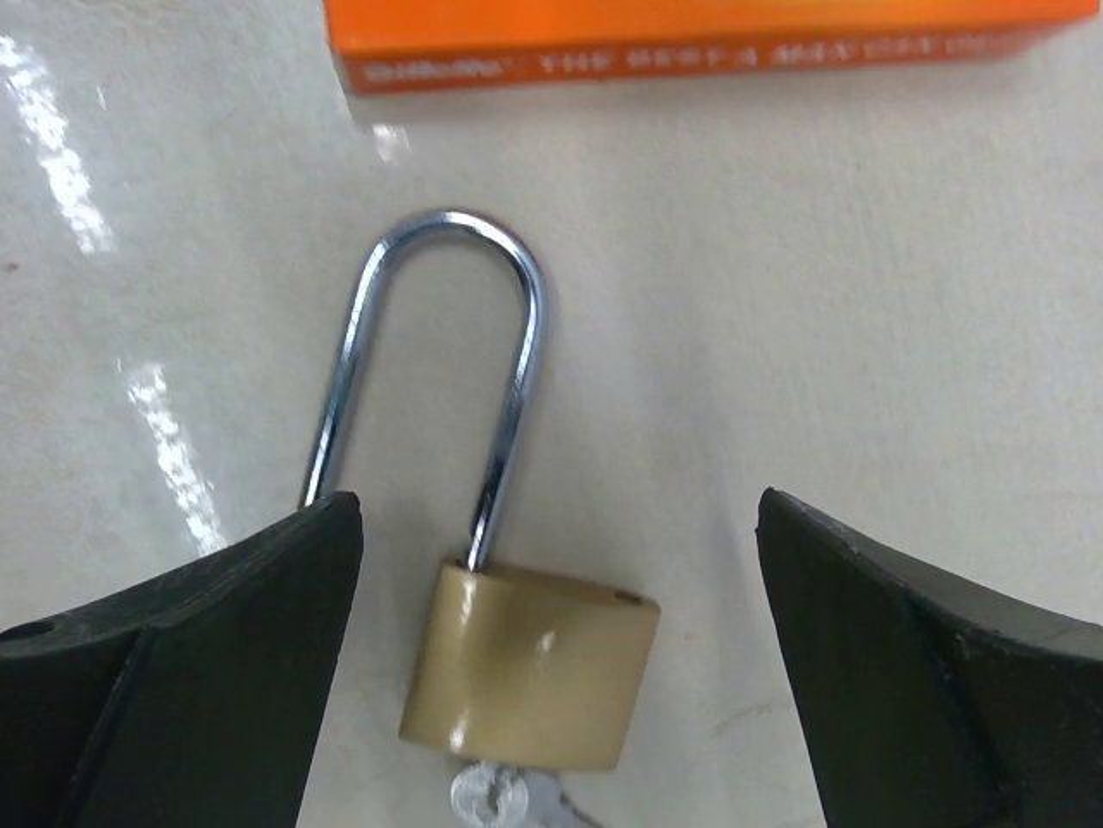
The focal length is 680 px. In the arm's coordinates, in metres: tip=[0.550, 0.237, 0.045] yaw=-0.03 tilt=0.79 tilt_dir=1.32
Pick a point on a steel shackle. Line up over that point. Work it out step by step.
Steel shackle: at (431, 345)
Where the gripper would land: (539, 484)
Offset right in the picture ≈ -0.026 m
Offset up in the picture ≈ 0.035 m
Picture right, in the arm's axes = (cos(yaw), sin(yaw)) = (cos(-0.03), sin(-0.03)) = (1.000, -0.030)
Picture up, in the arm's axes = (-sin(yaw), cos(yaw)) = (0.030, 1.000)
Move = offset right * picture right + offset up * picture up = -0.026 * (1.000, -0.030) + 0.035 * (0.030, 1.000) = (-0.025, 0.036) m
Goal = tip + move = (0.550, 0.237) + (-0.025, 0.036) = (0.525, 0.273) m
Length of the move = sqrt((-0.025)^2 + 0.036^2) = 0.044 m
Lined up before the move (within 0.02 m)? 0.044 >= 0.02, so no
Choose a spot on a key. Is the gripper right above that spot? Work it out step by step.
Key: at (500, 802)
Where the gripper would land: (539, 484)
Offset right in the picture ≈ -0.010 m
Offset up in the picture ≈ -0.088 m
Picture right, in the arm's axes = (cos(yaw), sin(yaw)) = (cos(-0.03), sin(-0.03)) = (1.000, -0.030)
Picture up, in the arm's axes = (-sin(yaw), cos(yaw)) = (0.030, 1.000)
Move = offset right * picture right + offset up * picture up = -0.010 * (1.000, -0.030) + (-0.088) * (0.030, 1.000) = (-0.013, -0.088) m
Goal = tip + move = (0.550, 0.237) + (-0.013, -0.088) = (0.537, 0.149) m
Length of the move = sqrt((-0.013)^2 + (-0.088)^2) = 0.089 m
Lined up (within 0.02 m)? 0.089 >= 0.02, so no
